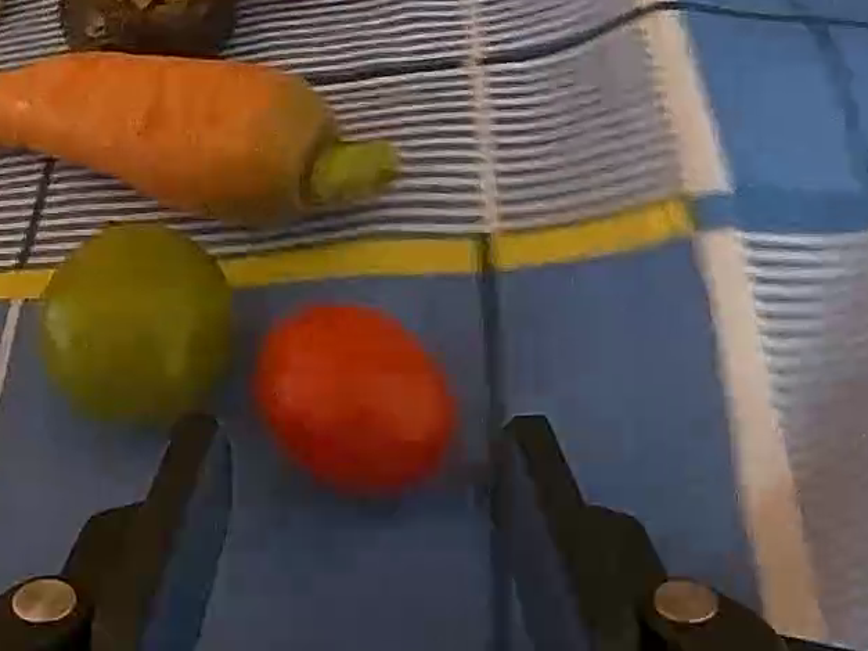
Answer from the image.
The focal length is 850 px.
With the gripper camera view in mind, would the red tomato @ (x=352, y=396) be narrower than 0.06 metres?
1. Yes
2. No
1
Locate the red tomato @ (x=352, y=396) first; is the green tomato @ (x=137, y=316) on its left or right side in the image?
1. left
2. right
1
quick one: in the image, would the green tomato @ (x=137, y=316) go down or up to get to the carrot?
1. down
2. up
2
